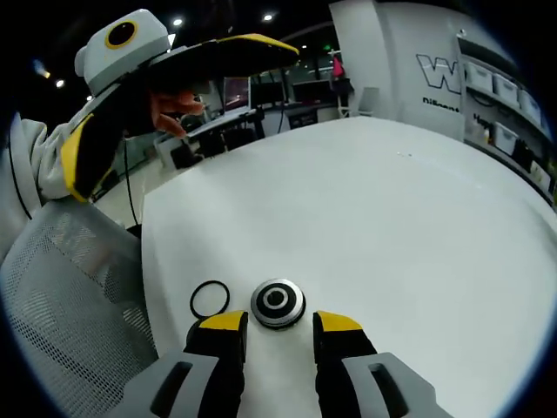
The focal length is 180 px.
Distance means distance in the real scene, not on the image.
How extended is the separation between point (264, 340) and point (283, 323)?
0.082 feet

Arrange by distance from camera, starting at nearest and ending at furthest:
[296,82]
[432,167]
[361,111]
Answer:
[432,167] < [361,111] < [296,82]

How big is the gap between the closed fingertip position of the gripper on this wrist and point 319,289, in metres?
0.041

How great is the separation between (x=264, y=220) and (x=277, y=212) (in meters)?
0.022

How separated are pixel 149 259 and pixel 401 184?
1.380 feet

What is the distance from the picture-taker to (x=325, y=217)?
22.9 centimetres

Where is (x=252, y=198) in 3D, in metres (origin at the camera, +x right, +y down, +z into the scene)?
(-0.046, -0.037, 0.297)

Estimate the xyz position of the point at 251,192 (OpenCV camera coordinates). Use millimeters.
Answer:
(-50, -50, 314)

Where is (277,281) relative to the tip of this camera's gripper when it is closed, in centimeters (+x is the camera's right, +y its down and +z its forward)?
(-0.7, -1.2, 2.0)

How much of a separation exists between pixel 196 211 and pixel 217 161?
275mm

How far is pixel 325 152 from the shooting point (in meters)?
0.417

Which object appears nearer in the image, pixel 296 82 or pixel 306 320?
pixel 306 320

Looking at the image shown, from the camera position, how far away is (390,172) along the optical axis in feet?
0.981

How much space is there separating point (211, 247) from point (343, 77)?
255.1 cm

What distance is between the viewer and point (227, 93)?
2.330ft

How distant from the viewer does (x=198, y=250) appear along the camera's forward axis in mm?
217

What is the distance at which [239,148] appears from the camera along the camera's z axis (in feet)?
1.947

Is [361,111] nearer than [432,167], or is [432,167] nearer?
[432,167]

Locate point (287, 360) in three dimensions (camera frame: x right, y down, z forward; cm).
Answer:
(0.5, 10.3, 10.7)

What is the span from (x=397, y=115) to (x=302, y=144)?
6.238 ft

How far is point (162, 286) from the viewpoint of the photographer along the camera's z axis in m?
0.176

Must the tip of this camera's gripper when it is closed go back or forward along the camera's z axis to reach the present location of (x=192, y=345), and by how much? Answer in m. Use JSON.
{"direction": "back", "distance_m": 0.064}

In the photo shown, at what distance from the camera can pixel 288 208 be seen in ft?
0.841

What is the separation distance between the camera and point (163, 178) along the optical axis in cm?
284.2

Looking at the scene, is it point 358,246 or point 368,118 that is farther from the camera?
point 368,118

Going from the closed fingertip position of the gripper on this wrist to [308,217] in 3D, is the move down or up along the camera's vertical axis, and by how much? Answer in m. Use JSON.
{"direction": "up", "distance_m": 0.066}

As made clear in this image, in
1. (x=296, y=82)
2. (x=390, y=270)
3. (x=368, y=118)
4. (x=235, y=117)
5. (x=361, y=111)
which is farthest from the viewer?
(x=296, y=82)
